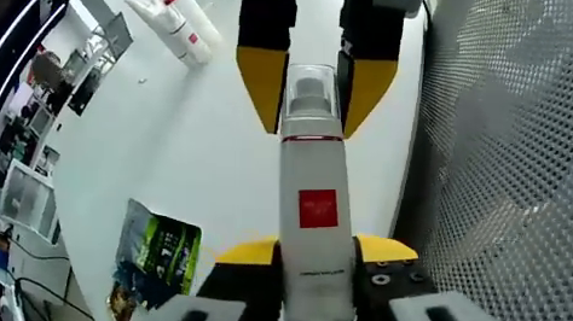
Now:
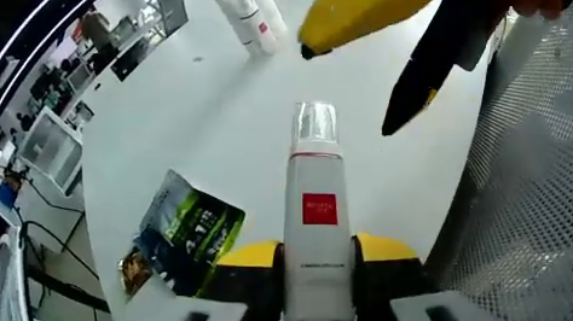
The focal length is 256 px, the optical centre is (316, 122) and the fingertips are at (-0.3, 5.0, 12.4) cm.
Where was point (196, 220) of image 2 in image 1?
[161, 244]
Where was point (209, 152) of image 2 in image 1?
[162, 173]
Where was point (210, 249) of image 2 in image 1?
[178, 270]
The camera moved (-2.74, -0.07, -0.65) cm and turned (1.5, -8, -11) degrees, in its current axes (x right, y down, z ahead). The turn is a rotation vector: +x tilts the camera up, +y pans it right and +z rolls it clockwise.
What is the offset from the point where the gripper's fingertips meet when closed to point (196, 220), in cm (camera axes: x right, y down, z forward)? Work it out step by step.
In image 1: (161, 244)
Lens distortion: too large to triangulate
Estimated depth: about 23.6 cm
Right of the camera: about -12.8 cm
Down from the camera: about 10.4 cm
From the fingertips = (right, down, depth) - fingertips = (-12.8, 10.4, 23.6) - (-0.3, 5.0, 12.4) = (-12.5, 5.4, 11.2) cm
Would closing now pinch that exact spot? no
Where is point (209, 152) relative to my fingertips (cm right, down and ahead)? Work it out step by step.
In image 1: (162, 173)
Lens distortion: too large to triangulate
Estimated depth: about 30.5 cm
Right of the camera: about -13.7 cm
Down from the camera: about 3.9 cm
From the fingertips = (right, down, depth) - fingertips = (-13.7, 3.9, 30.5) - (-0.3, 5.0, 12.4) = (-13.4, -1.1, 18.1) cm
Would closing now pinch that exact spot? no
